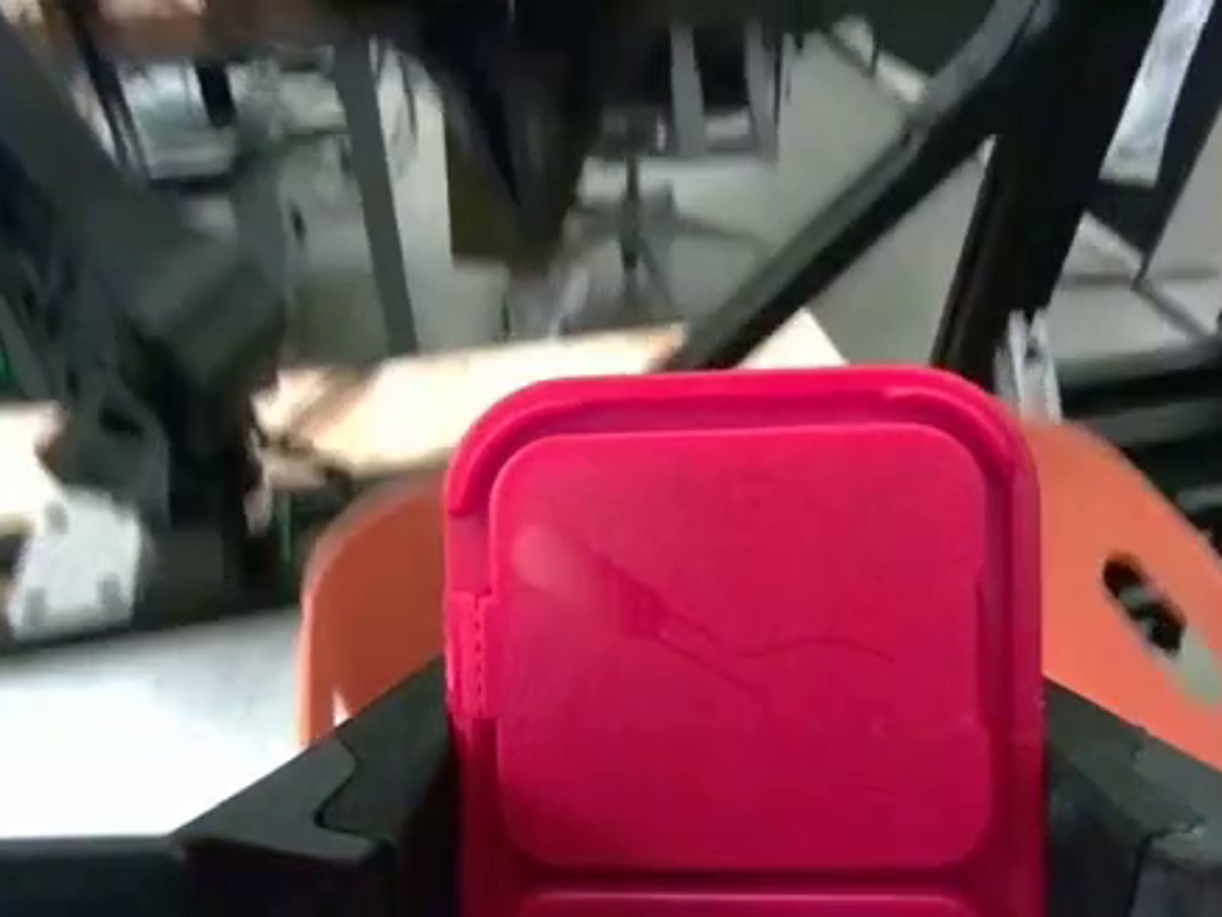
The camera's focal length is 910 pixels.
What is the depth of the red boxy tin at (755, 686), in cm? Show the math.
Actual size ≈ 4.7 cm
Edge pixels: (448, 686), (1041, 686)
Size in the image = 1041 − 448 = 593 px
Distance from the camera = focal length × actual size ÷ size in the image = 910 × 4.7 ÷ 593 = 7.2 cm
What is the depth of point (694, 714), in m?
0.072
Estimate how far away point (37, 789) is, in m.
0.350
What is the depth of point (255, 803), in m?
0.063
